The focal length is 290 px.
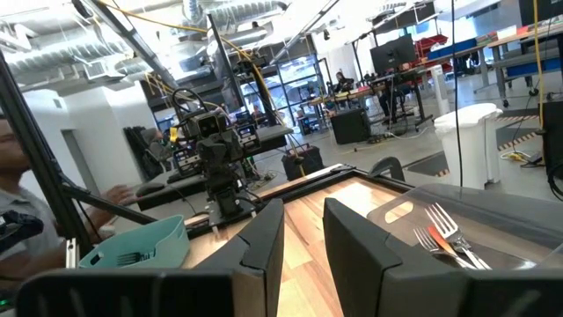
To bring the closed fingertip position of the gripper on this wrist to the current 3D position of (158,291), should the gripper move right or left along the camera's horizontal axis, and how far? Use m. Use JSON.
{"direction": "left", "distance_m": 0.026}

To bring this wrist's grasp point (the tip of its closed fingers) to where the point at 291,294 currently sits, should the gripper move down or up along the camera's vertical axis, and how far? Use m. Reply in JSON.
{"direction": "down", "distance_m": 0.176}

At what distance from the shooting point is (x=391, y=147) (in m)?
3.91

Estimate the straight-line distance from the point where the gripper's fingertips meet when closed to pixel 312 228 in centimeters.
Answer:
50.4

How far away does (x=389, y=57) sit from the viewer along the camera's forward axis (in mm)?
4224

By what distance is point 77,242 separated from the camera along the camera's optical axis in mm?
663

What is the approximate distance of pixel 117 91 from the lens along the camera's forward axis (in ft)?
17.45

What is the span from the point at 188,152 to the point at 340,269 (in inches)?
21.54

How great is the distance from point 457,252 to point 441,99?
4.96 meters

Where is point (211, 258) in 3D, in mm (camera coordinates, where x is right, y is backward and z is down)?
(-15, -63, 22)

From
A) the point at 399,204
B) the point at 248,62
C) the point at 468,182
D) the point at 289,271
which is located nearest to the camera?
the point at 399,204

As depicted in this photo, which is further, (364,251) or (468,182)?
(468,182)

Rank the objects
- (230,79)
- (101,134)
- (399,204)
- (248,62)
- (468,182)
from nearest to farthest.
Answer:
(399,204)
(230,79)
(248,62)
(468,182)
(101,134)

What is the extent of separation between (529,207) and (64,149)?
6.15 meters

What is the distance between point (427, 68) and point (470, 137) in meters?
2.95

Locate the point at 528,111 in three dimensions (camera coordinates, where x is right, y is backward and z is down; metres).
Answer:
(3.095, -3.523, -0.609)

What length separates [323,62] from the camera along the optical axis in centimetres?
554.9

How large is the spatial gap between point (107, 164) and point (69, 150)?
25.26 inches

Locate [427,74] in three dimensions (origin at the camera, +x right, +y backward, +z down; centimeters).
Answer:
(261.1, -500.5, -151.3)

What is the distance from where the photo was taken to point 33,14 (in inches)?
132.89

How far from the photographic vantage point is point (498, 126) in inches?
135.92

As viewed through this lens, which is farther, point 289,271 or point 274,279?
point 289,271

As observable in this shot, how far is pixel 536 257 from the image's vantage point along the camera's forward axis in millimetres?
339

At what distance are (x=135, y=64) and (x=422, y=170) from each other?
4724 mm

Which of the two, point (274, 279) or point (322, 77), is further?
point (322, 77)

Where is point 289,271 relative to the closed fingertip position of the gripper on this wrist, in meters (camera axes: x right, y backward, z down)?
(0.006, -0.361, 0.165)

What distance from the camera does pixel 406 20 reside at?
17.731 ft
